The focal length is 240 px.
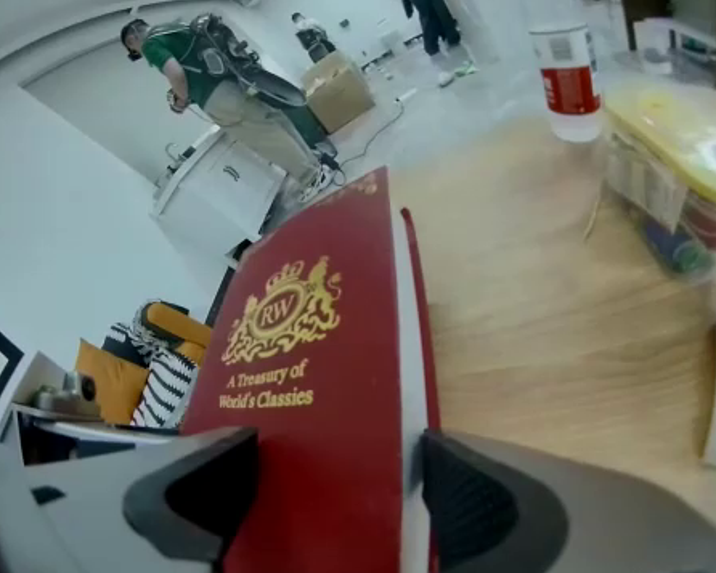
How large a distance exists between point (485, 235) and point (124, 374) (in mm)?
1387

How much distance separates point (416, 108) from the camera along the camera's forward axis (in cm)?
161.9

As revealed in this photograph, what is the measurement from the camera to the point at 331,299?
11.0cm

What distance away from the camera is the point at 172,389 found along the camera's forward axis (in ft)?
2.420

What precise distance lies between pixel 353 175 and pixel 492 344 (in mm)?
1573

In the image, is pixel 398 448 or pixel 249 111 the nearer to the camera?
pixel 398 448

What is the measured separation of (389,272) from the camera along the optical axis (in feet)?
0.343

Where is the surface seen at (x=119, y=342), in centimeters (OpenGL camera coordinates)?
(-131.2, -28.2, -96.7)

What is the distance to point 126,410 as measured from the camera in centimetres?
75.8

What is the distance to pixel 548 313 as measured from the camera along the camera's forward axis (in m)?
0.157

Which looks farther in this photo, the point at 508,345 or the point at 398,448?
the point at 508,345

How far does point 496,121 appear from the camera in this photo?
1.044m

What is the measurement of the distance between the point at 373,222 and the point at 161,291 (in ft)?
5.785

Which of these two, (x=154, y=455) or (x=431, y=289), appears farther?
(x=431, y=289)

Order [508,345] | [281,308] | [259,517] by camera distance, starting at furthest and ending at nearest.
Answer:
[508,345] → [281,308] → [259,517]

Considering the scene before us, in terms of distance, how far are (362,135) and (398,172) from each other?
6.083 ft

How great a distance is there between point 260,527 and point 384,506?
55 mm

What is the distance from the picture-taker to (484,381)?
0.525ft

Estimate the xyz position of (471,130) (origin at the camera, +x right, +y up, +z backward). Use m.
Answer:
(0.592, 0.818, -1.115)

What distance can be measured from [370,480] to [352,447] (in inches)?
0.51

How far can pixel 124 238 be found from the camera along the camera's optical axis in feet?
3.828

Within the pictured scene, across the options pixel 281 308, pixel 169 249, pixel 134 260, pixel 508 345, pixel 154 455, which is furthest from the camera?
pixel 169 249

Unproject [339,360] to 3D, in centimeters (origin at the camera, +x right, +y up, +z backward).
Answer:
(-0.7, -3.0, -9.5)
